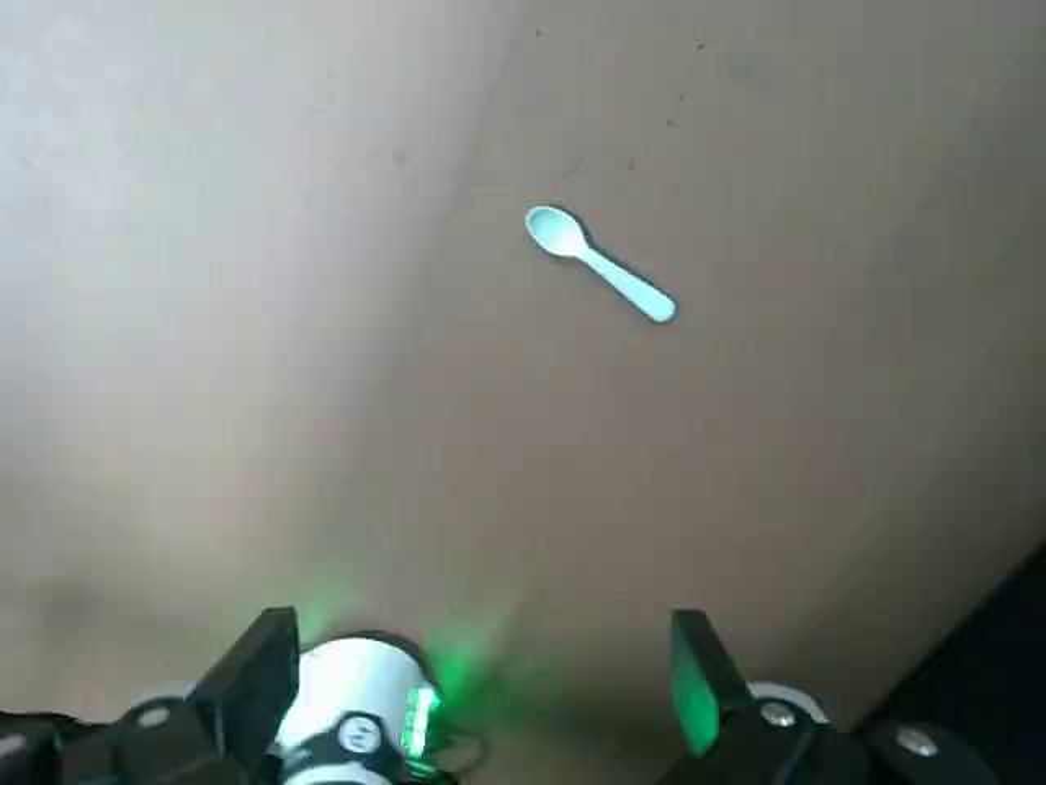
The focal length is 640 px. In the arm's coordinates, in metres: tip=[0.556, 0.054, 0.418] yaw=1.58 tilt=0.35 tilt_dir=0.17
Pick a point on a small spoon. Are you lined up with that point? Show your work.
Small spoon: at (597, 260)
Spot straight below the gripper: (485, 240)
Gap right in the image: about 0.094 m
Gap up in the image: about -0.019 m
Image right, in the arm's axes = (cos(yaw), sin(yaw)) = (cos(1.58), sin(1.58)) = (-0.009, 1.000)
Image up, in the arm's axes = (-sin(yaw), cos(yaw)) = (-1.000, -0.009)
Move = gap right * image right + gap up * image up = 0.094 * (-0.009, 1.000) + (-0.019) * (-1.000, -0.009) = (0.018, 0.094) m
Goal = tip + move = (0.556, 0.054) + (0.018, 0.094) = (0.574, 0.148) m
Length of the move = sqrt(0.018^2 + 0.094^2) = 0.096 m
Lined up (within 0.02 m)? 0.096 >= 0.02, so no
